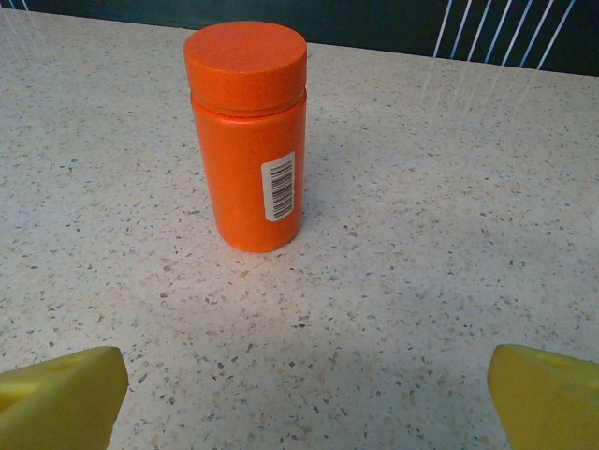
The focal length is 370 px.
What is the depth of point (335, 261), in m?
0.212
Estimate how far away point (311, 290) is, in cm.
19.8
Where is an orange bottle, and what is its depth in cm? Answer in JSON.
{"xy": [246, 66], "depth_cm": 13.7}
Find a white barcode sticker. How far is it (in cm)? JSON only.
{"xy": [277, 172], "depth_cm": 17.1}
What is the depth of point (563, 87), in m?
0.364
